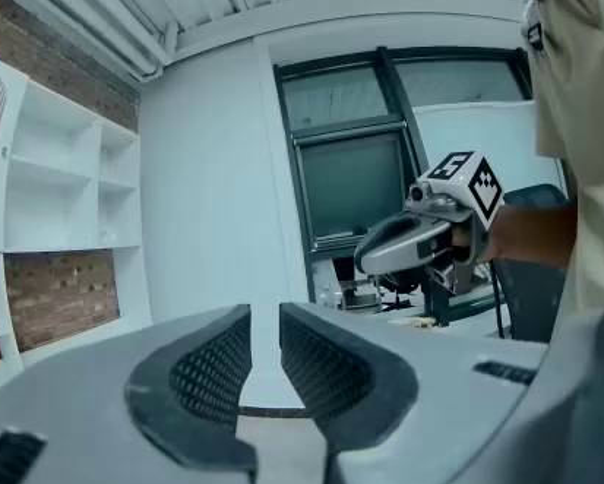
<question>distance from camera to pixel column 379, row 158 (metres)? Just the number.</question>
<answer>1.67</answer>
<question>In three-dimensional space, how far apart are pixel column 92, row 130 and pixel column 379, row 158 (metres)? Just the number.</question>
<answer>1.92</answer>
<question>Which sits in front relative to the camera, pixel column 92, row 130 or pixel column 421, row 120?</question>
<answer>pixel column 92, row 130</answer>
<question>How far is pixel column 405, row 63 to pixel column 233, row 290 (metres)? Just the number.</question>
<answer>2.36</answer>
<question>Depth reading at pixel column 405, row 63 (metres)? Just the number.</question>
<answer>1.56</answer>
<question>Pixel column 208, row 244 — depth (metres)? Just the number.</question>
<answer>1.33</answer>
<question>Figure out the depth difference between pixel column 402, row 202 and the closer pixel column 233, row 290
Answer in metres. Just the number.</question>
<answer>0.37</answer>
